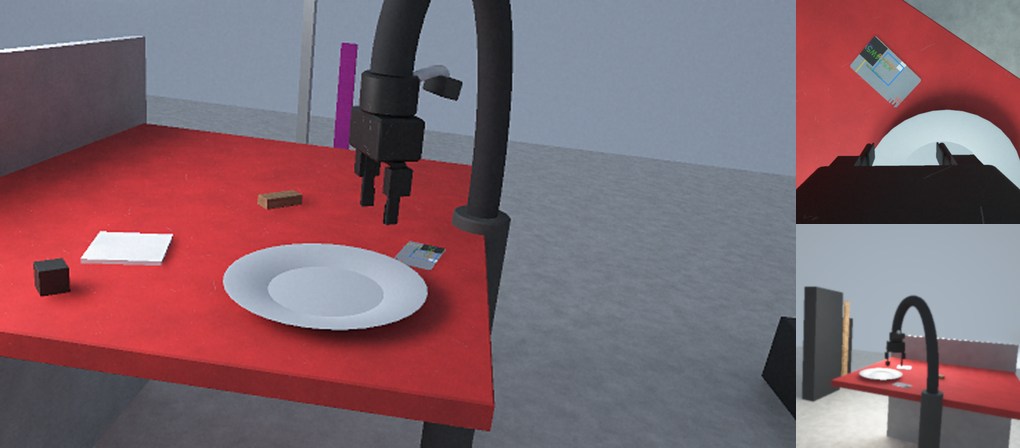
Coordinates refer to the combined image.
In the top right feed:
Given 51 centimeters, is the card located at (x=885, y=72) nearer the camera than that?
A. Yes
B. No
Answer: A
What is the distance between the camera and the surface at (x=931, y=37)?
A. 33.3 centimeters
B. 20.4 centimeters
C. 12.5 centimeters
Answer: B
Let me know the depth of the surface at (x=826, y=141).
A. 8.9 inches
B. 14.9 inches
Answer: A
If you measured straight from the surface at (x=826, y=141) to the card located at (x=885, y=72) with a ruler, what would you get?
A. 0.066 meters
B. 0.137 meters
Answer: B
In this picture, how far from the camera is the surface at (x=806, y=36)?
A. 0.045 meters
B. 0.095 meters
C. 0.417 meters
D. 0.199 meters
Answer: D
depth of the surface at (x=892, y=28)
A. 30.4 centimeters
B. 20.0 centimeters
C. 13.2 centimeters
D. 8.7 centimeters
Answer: B
